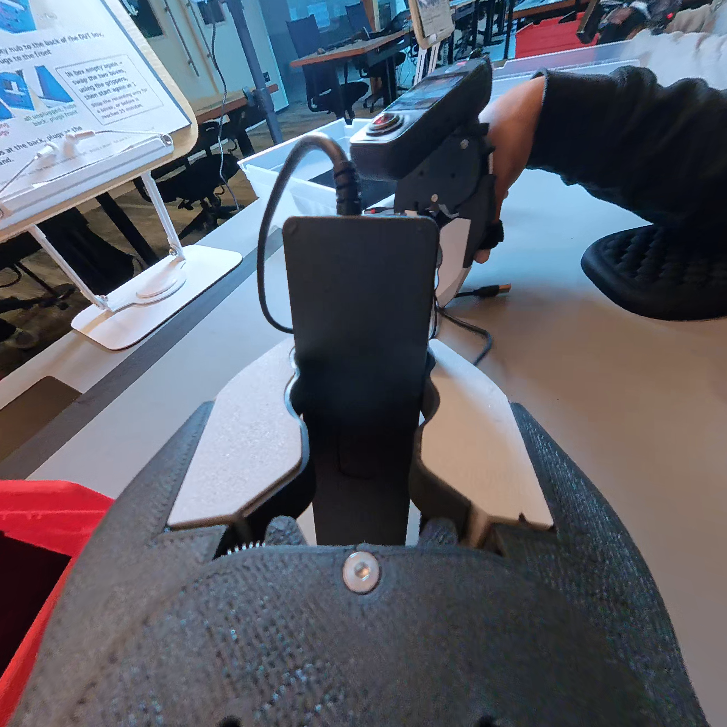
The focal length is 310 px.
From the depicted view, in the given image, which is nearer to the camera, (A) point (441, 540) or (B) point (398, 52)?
(A) point (441, 540)

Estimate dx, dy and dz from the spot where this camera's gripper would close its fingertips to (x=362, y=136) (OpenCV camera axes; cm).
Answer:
(-0.1, -13.2, 4.6)

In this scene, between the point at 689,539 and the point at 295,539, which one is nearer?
the point at 295,539

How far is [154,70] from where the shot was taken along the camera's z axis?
1.227 ft

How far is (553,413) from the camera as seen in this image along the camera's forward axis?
0.226 metres

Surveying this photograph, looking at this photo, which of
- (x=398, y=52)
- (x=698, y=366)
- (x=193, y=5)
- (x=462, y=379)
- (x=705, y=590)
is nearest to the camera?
(x=462, y=379)

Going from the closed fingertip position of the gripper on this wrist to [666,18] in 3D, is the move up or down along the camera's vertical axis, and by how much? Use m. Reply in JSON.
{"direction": "up", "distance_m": 0.778}

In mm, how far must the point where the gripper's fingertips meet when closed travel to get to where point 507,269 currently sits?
277

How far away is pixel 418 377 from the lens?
0.104m

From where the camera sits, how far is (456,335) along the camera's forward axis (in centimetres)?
29.4

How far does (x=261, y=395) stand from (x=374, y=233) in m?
0.059

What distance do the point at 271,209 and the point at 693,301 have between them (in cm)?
33.0

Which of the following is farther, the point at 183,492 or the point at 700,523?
the point at 700,523

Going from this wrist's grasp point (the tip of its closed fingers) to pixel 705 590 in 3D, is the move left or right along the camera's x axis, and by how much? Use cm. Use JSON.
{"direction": "right", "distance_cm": 17.1}

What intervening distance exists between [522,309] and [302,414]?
267 mm

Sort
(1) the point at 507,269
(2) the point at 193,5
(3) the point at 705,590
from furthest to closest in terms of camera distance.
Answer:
(2) the point at 193,5, (1) the point at 507,269, (3) the point at 705,590

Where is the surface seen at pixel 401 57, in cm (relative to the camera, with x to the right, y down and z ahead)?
(43.0, -341.8, 341.0)

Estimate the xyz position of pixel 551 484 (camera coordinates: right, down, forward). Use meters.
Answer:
(0.042, 0.027, 0.068)

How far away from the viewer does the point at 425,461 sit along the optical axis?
0.240 ft

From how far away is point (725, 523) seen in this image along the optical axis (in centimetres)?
16.7

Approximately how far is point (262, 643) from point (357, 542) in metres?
0.102

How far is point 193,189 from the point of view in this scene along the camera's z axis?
2.025 meters

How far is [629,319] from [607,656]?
31.2 centimetres

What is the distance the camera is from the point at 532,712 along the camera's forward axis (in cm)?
3.7

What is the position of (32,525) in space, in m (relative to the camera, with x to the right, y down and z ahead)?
(-0.186, 0.091, 0.172)

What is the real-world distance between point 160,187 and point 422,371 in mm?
2553

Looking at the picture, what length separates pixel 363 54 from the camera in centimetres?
267.4
